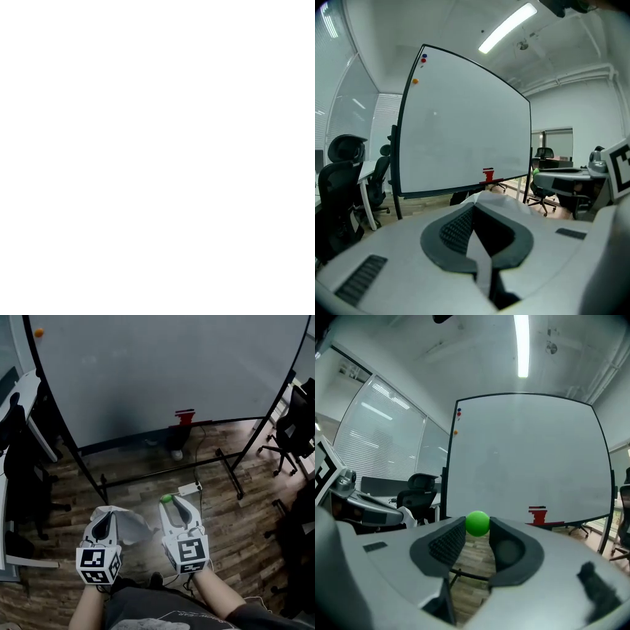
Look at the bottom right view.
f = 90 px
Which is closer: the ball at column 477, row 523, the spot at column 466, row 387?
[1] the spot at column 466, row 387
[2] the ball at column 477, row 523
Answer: 2
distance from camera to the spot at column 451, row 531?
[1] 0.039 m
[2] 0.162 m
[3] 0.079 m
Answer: 3
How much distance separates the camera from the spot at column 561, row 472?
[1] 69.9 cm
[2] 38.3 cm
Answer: 2
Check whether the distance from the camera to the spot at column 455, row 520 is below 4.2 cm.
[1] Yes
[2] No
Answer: 2
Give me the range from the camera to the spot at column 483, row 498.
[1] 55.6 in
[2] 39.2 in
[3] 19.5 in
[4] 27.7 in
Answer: 3
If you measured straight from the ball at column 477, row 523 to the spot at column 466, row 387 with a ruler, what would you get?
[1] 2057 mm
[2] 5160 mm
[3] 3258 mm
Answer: 3
